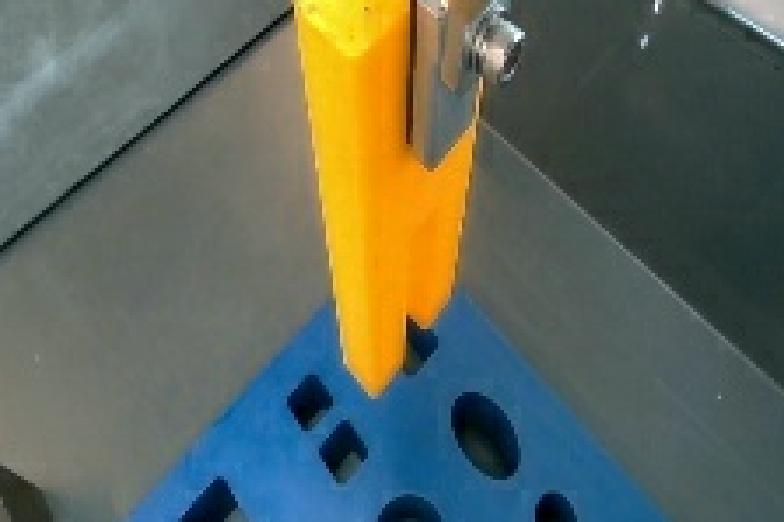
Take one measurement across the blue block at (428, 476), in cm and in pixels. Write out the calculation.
Actual size ≈ 26.9 cm
Opposite edges: (166, 476), (624, 476)
Size in the image = 624 − 166 = 458 px
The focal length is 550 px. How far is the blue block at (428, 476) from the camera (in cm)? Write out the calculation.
Depth = focal length × actual size / size in the image = 550 × 26.9 / 458 = 32.3 cm
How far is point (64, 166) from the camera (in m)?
0.488
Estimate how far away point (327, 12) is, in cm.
11.8
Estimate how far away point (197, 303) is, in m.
0.436
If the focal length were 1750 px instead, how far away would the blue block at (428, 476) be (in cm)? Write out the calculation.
Depth = focal length × actual size / size in the image = 1750 × 26.9 / 458 = 102.8 cm
